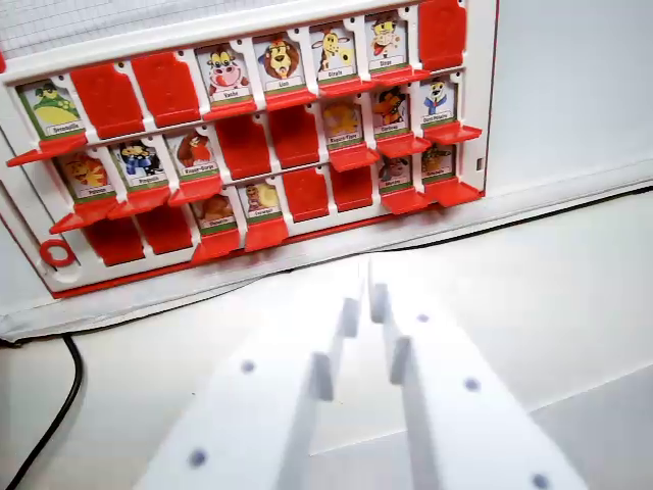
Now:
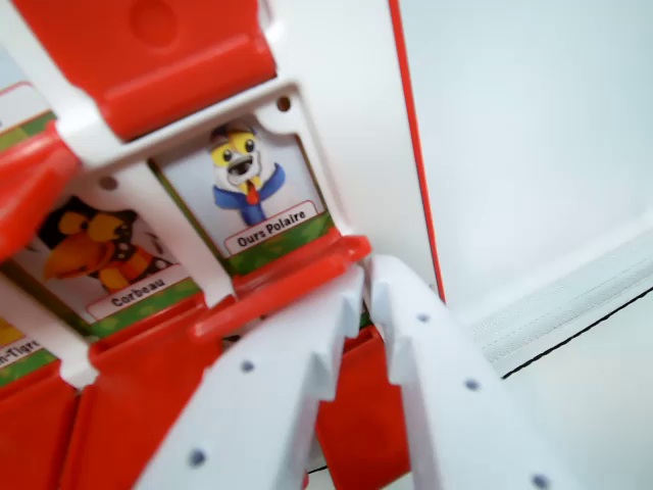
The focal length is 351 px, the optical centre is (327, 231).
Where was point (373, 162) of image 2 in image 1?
[477, 98]
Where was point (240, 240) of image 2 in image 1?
[424, 119]
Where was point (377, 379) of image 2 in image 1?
[456, 188]
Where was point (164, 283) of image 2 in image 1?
[398, 127]
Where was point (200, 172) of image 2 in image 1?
[425, 90]
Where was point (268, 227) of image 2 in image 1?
[434, 117]
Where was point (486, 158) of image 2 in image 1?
[512, 120]
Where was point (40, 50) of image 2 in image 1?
[415, 47]
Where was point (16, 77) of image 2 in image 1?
[400, 52]
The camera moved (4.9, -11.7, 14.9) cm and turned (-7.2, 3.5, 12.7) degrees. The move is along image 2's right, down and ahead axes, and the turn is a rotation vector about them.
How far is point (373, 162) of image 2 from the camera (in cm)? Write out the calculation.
Same point in image 1: (477, 98)
Lens distortion: small
Without the rotation = (477, 98) rotated by (7.2, -3.5, -12.7) degrees = (422, 19)
Disparity in y = 19 - 162 = -143 px
Pixels from centre = 19 - 231 = -212 px
Depth = (focal length * move down - pixels from centre * move ahead) / disparity = (351 * (-11.7) - (-212) * 14.9) / (-143) = (-4106.7 - (-3158.8)) / (-143) = -947.9 / (-143) = 6.6 cm
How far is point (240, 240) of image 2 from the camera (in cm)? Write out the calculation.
Same point in image 1: (424, 119)
Lens distortion: small
Without the rotation = (424, 119) rotated by (7.2, -3.5, -12.7) degrees = (373, 53)
Disparity in y = 53 - 240 = -187 px
Pixels from centre = 53 - 231 = -178 px
Depth = (focal length * move down - pixels from centre * move ahead) / disparity = (351 * (-11.7) - (-178) * 14.9) / (-187) = (-4106.7 - (-2652.2)) / (-187) = -1454.5 / (-187) = 7.8 cm
